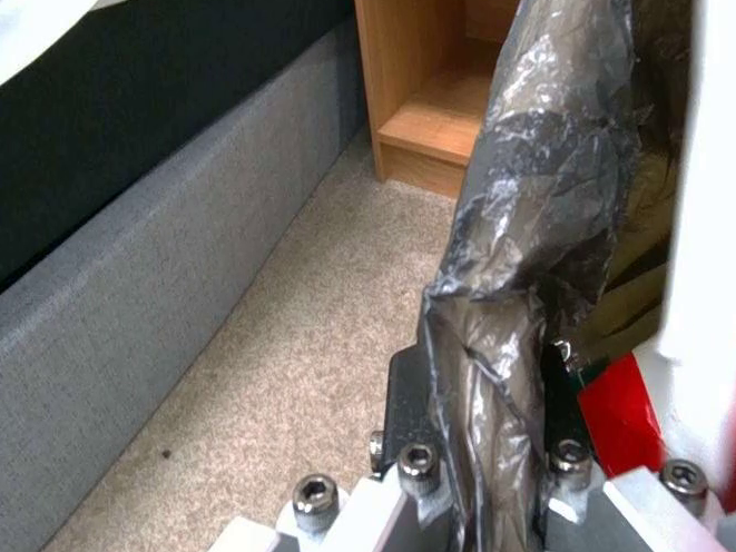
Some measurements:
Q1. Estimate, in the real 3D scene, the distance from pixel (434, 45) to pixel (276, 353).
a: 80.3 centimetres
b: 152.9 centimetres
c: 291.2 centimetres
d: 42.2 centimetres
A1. d: 42.2 centimetres

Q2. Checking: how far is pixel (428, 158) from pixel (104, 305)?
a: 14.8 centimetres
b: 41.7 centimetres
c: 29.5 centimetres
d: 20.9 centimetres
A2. b: 41.7 centimetres

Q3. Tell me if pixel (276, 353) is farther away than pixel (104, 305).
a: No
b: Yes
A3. b: Yes

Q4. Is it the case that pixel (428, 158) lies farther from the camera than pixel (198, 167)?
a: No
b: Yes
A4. b: Yes

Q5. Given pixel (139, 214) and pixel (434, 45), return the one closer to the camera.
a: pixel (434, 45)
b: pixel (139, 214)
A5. b: pixel (139, 214)

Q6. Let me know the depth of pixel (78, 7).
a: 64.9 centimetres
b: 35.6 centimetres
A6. b: 35.6 centimetres

